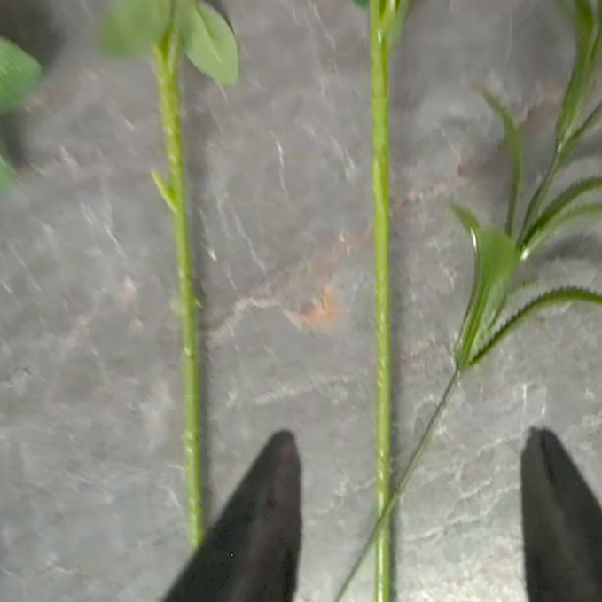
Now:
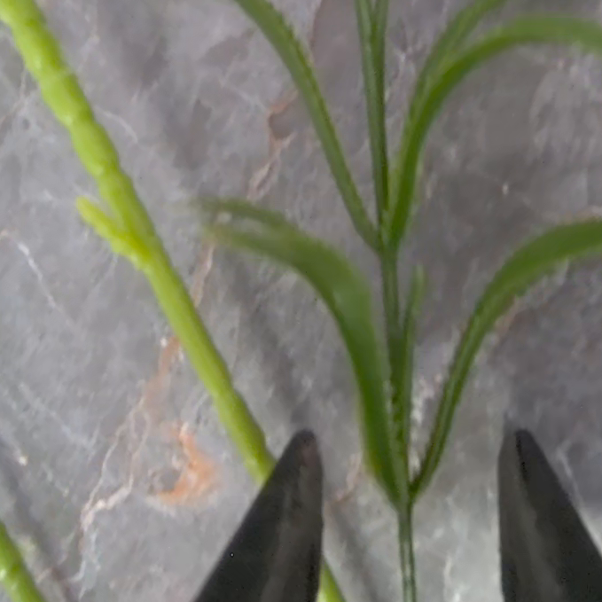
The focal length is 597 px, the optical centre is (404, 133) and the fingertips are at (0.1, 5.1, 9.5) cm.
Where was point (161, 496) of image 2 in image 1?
[296, 313]
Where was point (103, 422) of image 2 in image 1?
[279, 260]
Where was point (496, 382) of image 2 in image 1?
[513, 341]
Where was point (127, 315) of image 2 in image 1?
[326, 214]
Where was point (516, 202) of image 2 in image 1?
[559, 268]
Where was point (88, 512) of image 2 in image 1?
[242, 303]
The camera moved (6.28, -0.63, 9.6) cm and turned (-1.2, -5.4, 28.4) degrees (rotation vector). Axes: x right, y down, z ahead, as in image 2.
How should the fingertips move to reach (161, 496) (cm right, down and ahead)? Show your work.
In image 1: (296, 313)
Lens distortion: small
Corrected for the turn = (296, 313) rotated by (1.2, 5.4, -28.4) degrees = (445, 315)
Disparity in x = 445 - 161 = 284 px
Pixels from centre = 445 - 404 = 41 px
Depth = (focal length * move right - pixels from centre * move ahead) / disparity = (597 * 6.28 - 41 * 9.6) / 284 = (3749.16 - 393.6) / 284 = 3355.56 / 284 = 11.8 cm
Right of the camera ≈ -4.8 cm
Down from the camera ≈ 6.7 cm
Offset = (right, down, depth) - fingertips = (-4.8, 6.7, 11.8) - (0.1, 5.1, 9.5) = (-4.9, 1.6, 2.3) cm
Between the fingers? no
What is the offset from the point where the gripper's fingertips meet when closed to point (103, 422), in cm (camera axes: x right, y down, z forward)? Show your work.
In image 1: (279, 260)
Lens distortion: small
Corrected for the turn = (279, 260) rotated by (1.2, 5.4, -28.4) degrees = (406, 276)
Disparity in x = 406 - 103 = 303 px
Pixels from centre = 406 - 404 = 2 px
Depth = (focal length * move right - pixels from centre * move ahead) / disparity = (597 * 6.28 - 2 * 9.6) / 303 = (3749.16 - 19.2) / 303 = 3729.96 / 303 = 12.3 cm
Right of the camera ≈ -6.2 cm
Down from the camera ≈ 5.6 cm
Offset = (right, down, depth) - fingertips = (-6.2, 5.6, 12.3) - (0.1, 5.1, 9.5) = (-6.3, 0.5, 2.8) cm
Between the fingers? no
